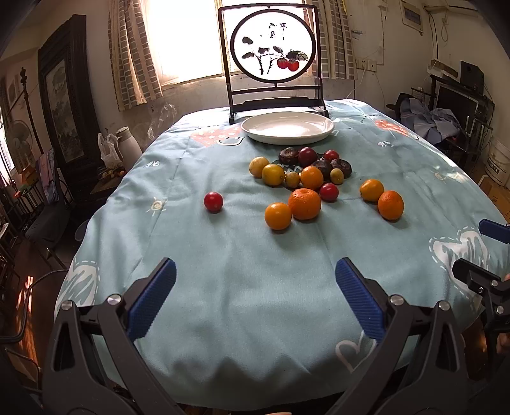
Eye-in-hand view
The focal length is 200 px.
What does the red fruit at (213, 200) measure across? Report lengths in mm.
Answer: about 30 mm
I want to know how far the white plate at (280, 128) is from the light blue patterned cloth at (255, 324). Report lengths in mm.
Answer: about 509 mm
